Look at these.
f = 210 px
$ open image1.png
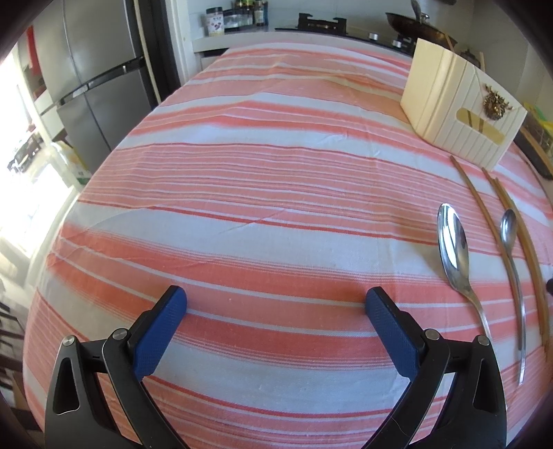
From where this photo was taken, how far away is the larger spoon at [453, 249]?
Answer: approximately 10.2 centimetres
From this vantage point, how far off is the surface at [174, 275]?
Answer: approximately 11.5 centimetres
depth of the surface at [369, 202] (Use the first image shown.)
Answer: approximately 14.3 centimetres
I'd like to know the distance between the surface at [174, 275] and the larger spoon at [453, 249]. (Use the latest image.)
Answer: approximately 17.6 centimetres
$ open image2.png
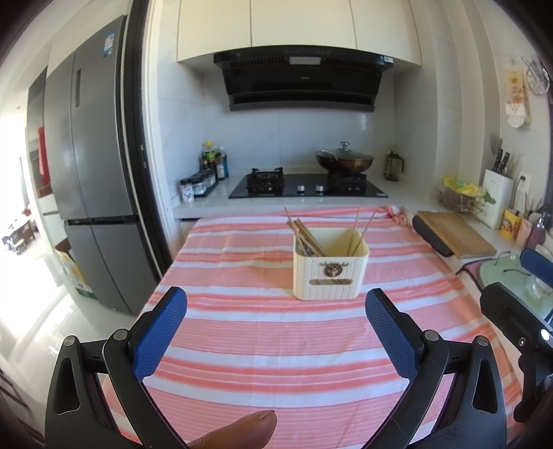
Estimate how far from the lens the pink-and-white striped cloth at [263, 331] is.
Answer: approximately 39.5 centimetres
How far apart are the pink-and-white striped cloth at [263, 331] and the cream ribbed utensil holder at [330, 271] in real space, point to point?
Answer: approximately 18.5 centimetres
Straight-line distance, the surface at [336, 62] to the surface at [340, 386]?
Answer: approximately 124.1 centimetres
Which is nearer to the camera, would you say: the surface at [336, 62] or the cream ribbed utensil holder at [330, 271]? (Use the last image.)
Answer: the cream ribbed utensil holder at [330, 271]
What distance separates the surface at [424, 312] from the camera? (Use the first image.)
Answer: approximately 9.9 centimetres
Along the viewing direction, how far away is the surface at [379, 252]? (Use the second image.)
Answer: approximately 60.9 centimetres
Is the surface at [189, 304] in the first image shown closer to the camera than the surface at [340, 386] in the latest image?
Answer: yes
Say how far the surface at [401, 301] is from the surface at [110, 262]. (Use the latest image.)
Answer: approximately 142.2 centimetres
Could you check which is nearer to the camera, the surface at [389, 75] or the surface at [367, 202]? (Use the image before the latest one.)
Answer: the surface at [367, 202]
